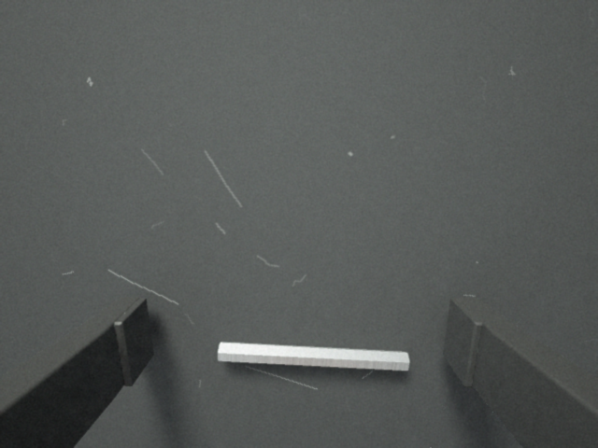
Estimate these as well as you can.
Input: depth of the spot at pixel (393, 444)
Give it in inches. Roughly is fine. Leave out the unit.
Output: 4
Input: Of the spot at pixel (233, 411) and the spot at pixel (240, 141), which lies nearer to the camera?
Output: spot at pixel (240, 141)
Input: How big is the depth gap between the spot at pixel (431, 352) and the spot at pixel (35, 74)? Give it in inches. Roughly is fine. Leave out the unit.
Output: 1
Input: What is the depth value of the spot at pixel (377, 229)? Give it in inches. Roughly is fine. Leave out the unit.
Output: 4
